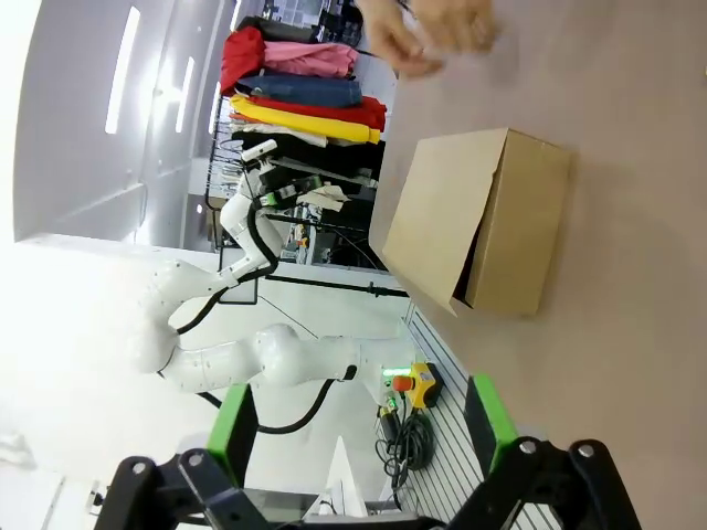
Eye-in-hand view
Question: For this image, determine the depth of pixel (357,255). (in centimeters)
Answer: 365

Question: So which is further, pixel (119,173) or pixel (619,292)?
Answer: pixel (119,173)

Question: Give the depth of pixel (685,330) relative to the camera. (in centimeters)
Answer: 22

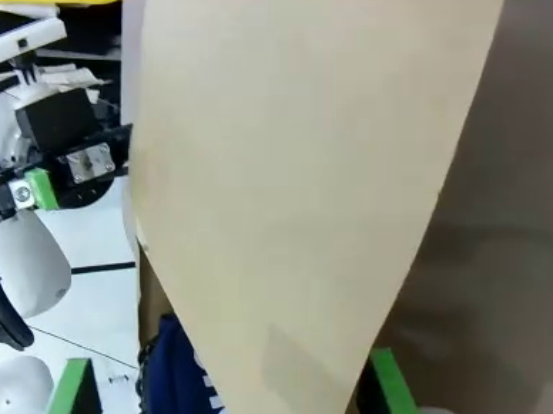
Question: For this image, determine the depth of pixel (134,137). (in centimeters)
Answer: 32

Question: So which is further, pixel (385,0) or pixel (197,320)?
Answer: pixel (197,320)

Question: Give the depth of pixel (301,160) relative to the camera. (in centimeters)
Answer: 16

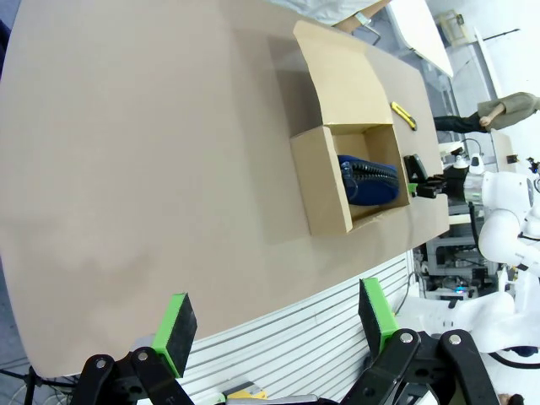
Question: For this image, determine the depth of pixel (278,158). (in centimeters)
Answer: 52

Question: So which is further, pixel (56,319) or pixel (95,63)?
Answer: pixel (95,63)

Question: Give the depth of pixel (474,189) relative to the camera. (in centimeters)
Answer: 62

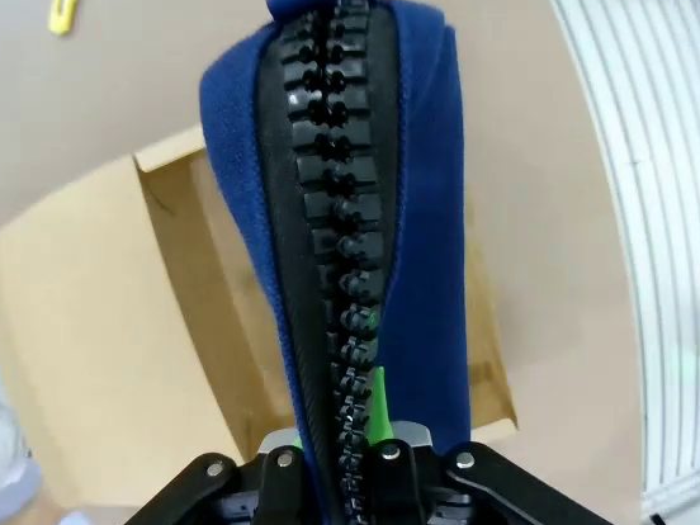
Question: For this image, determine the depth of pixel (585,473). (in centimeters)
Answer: 37

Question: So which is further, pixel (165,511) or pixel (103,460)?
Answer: pixel (103,460)

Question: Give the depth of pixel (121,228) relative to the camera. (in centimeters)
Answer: 27

